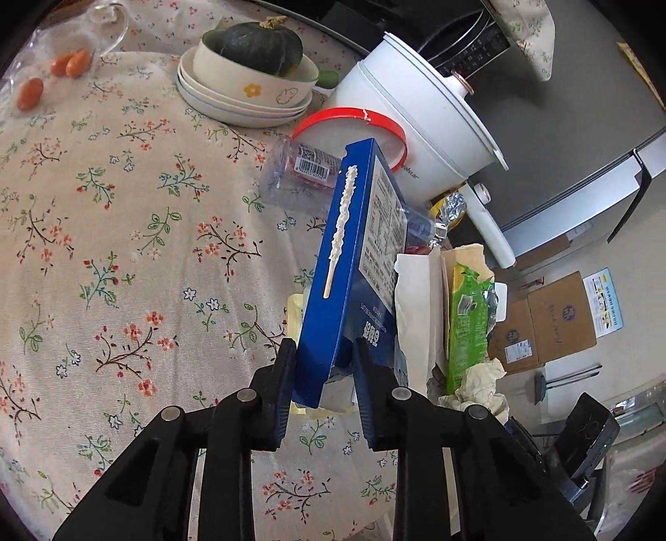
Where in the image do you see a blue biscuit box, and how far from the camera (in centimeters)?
(354, 250), 13.2 centimeters

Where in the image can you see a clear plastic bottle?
(291, 175)

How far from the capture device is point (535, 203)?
0.399 meters

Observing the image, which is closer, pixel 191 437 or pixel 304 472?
pixel 191 437

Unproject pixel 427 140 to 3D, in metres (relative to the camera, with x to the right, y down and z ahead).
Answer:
(0.112, -0.154, 0.234)

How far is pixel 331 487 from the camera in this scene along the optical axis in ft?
0.527

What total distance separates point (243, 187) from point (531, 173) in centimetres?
58.5

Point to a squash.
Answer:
(261, 48)

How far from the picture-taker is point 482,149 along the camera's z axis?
225mm

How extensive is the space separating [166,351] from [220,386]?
43mm

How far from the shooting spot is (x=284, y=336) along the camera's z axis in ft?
0.634

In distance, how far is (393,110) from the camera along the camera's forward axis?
22.6 centimetres

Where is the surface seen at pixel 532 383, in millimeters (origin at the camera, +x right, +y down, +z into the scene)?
(2049, 1021, 1759)

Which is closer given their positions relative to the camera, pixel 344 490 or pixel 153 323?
pixel 153 323

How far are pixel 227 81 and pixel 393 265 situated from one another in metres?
0.237

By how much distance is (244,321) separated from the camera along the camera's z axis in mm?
181

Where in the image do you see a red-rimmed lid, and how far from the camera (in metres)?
[354, 117], 0.195 metres

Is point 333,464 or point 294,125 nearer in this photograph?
point 333,464

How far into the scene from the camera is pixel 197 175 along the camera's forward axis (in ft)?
0.649

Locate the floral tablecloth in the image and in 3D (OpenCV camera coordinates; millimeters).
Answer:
(125, 250), at (-144, -22, 141)

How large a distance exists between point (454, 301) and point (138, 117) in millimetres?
402

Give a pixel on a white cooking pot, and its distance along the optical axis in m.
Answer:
[416, 125], 0.225 m

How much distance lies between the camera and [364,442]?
0.196 metres
